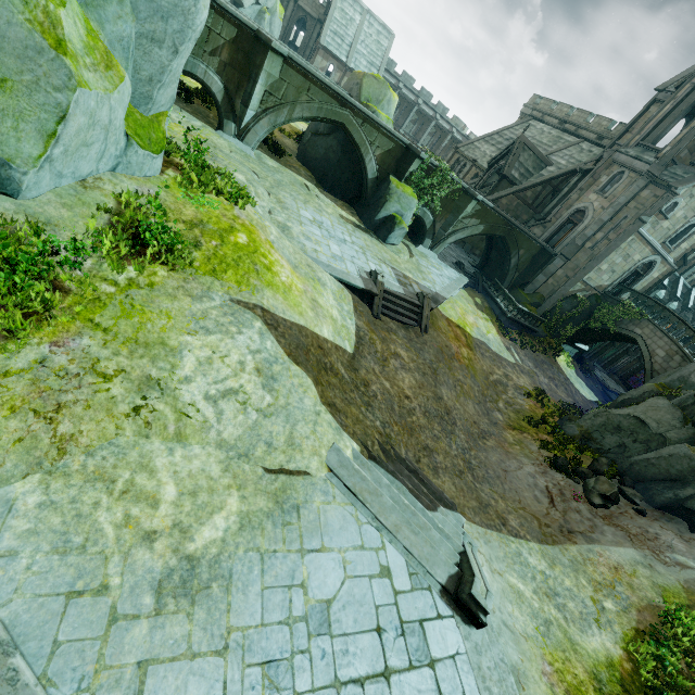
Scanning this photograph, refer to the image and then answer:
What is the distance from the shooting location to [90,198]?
7.41m

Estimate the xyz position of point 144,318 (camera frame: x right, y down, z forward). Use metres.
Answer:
(-3.81, -0.54, 6.54)

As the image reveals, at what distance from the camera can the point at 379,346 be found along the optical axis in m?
13.8

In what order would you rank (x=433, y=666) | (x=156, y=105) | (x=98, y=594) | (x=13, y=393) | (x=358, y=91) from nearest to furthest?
1. (x=98, y=594)
2. (x=13, y=393)
3. (x=433, y=666)
4. (x=156, y=105)
5. (x=358, y=91)

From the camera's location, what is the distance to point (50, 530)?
433 cm

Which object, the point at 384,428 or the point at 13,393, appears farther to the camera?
the point at 384,428

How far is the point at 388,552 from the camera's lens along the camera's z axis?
6691 mm

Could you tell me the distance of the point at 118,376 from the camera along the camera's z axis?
580 centimetres

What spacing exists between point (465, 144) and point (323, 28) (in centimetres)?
2229

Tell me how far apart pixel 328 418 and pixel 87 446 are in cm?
458

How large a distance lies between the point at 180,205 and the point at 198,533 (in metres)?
7.94

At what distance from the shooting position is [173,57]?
333 inches

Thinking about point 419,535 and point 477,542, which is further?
point 477,542

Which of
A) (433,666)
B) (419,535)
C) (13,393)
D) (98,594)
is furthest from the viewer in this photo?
(419,535)

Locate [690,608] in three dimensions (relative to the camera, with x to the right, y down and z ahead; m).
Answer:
(9.54, 7.27, 9.68)

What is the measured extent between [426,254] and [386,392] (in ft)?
53.1

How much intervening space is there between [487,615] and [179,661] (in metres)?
5.35

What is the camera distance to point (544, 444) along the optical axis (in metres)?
15.3

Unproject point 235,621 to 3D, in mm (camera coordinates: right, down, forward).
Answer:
(-1520, 3708, 4699)

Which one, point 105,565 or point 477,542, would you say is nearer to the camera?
point 105,565

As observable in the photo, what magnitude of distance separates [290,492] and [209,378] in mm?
2659

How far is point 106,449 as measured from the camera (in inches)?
209

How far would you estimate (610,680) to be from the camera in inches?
311
